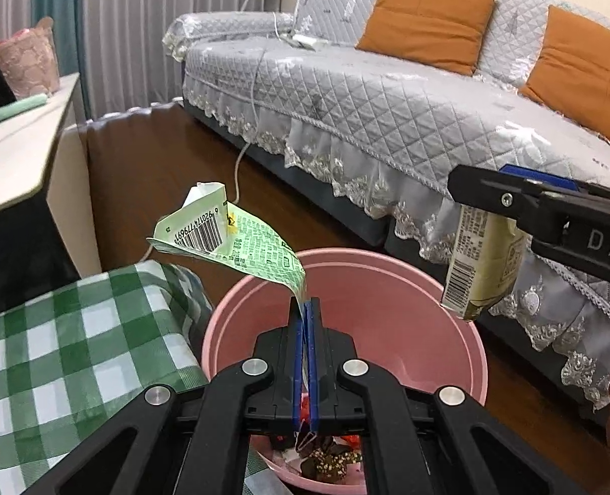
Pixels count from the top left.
- What distance separates the spot at (184,323) from the spot at (263,296)? Measure in mm.
- About 87 millimeters.
- What's the spatial distance between the spot at (172,125) and the spot at (536,42)? Measure in mm.
- About 1693 millimeters.
- what is distance of the spot at (84,362) to the camera
Measure in mm.
- About 173 millimeters.
- Between the spot at (112,142) and the spot at (84,362), how far is it? Measure in mm.
- About 1504 millimeters.
